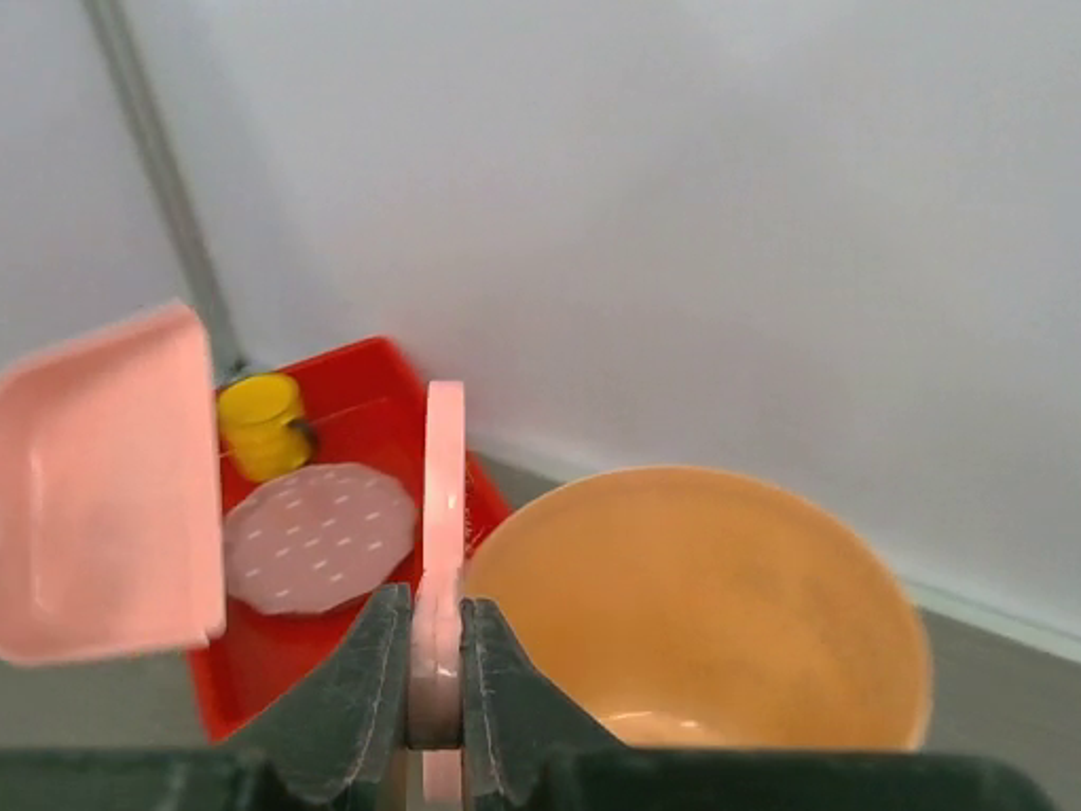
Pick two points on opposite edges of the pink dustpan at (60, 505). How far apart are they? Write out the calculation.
True size ≈ 13.7 cm
Edge pixels: (44, 354), (77, 659)
Apparent size = √((77 - 44)² + (659 - 354)²) = 307 px
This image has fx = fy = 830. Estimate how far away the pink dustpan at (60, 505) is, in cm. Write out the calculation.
Distance from the camera = focal length × true size / apparent size = 830 × 13.7 / 307 = 37.0 cm
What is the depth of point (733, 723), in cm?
61.4
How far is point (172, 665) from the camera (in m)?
0.745
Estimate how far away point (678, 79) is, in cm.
57.0
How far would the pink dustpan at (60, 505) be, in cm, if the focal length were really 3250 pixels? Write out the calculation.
Distance from the camera = focal length × true size / apparent size = 3250 × 13.7 / 307 = 145.0 cm
